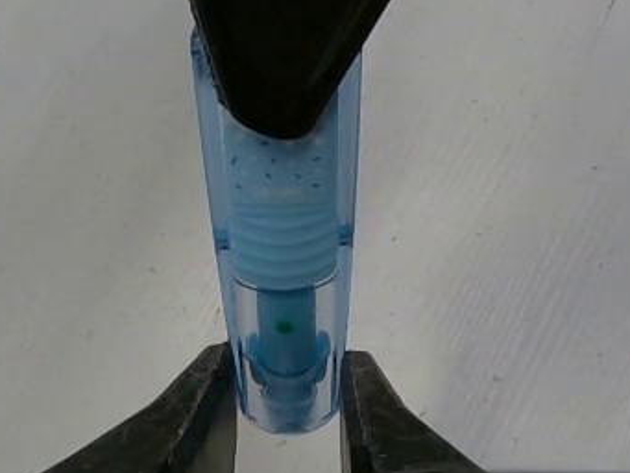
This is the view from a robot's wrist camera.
Tell me the distance from the camera to the translucent blue plastic pen seen at (279, 204). Answer in cm.
Answer:
~12.6 cm.
Looking at this photo, is the surface at (307, 26) farther from the camera than the surface at (71, 30)? Return a boolean.
Answer:
False
Does the surface at (555, 255) lie farther from the camera than the surface at (309, 161)? Return a boolean.
Answer:
True
Distance from camera: which is greater, the surface at (449, 2) or the surface at (586, 226)?
Answer:
The surface at (449, 2).
Range to the surface at (47, 254), in cm?
Answer:
~34.6 cm.
In three-dimensional space, how far apart are the surface at (307, 26) and the surface at (309, 161), in cm?
Answer:
~2.6 cm.
Quick check: how far is the surface at (71, 30) from the surface at (586, 226), in cm?
Answer:
~27.6 cm.
Could you tell me how far apart the surface at (555, 255) and the translucent blue plastic pen seen at (279, 204) really are, in cm?
Answer:
~19.4 cm.
